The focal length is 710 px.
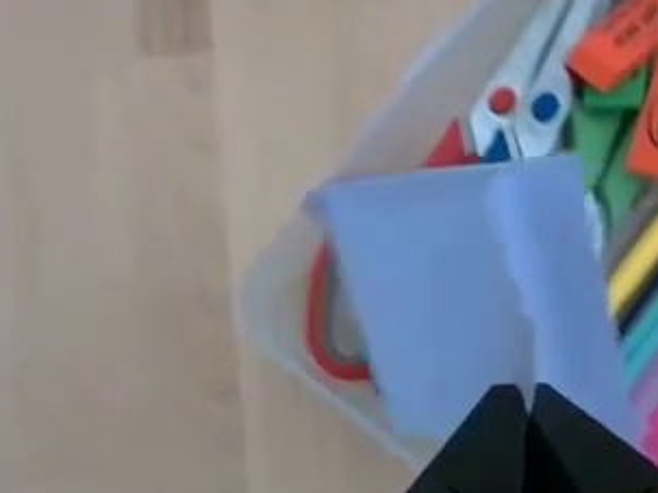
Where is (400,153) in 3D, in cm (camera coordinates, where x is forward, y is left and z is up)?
(25.7, -2.7, 3.4)

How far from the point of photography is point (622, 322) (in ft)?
0.790

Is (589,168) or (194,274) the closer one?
(589,168)

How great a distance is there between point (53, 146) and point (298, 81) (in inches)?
3.66

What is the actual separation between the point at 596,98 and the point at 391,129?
7.4 centimetres

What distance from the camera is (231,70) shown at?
0.919 ft

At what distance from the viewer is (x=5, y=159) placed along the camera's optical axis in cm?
28.2

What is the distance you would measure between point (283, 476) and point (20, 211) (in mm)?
136

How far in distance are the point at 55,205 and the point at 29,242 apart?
0.016 metres

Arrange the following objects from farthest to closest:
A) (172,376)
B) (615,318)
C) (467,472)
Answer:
(172,376)
(615,318)
(467,472)

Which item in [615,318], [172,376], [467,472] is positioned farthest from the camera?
[172,376]

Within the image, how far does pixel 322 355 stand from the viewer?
243mm

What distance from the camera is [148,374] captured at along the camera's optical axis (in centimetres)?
26.4

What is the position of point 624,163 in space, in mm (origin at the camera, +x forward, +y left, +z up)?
(245, -107, 30)

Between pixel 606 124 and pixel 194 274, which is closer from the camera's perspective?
pixel 606 124

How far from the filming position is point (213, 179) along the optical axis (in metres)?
0.274

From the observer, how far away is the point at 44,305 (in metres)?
0.272

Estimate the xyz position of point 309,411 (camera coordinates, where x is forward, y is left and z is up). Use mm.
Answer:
(256, 6, -60)

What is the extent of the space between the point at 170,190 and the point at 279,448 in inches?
4.04

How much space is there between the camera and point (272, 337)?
255 mm

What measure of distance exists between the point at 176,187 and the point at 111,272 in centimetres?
3.9

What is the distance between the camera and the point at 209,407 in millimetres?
260

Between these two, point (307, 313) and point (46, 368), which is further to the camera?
point (46, 368)
